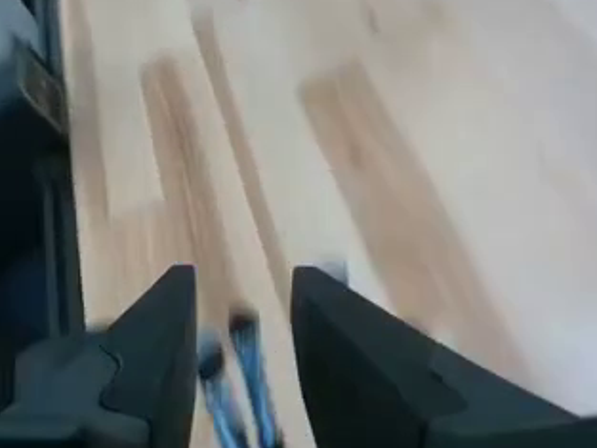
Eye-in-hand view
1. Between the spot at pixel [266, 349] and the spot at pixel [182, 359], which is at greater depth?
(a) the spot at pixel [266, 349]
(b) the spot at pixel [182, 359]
a
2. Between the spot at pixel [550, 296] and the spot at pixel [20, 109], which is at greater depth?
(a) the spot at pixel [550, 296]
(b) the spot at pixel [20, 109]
b
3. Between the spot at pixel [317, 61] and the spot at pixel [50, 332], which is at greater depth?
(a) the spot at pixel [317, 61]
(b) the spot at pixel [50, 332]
a
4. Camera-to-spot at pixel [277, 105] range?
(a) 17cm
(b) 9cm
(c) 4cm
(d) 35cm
d
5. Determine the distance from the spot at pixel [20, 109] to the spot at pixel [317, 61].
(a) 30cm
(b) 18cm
b
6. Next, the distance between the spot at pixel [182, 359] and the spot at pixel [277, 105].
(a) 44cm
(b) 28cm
b
